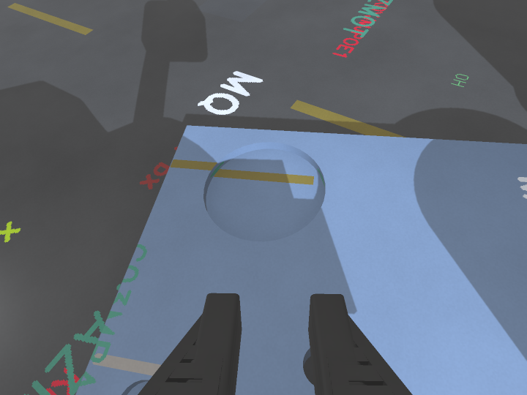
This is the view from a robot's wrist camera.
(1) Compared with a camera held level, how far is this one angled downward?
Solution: 55°
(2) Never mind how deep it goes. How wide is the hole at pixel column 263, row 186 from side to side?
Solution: 0.050 meters
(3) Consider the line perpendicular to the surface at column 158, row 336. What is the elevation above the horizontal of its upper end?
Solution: 90°
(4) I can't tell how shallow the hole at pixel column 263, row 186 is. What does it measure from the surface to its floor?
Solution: 0.004 meters
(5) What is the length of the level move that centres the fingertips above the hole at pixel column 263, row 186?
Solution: 0.058 meters
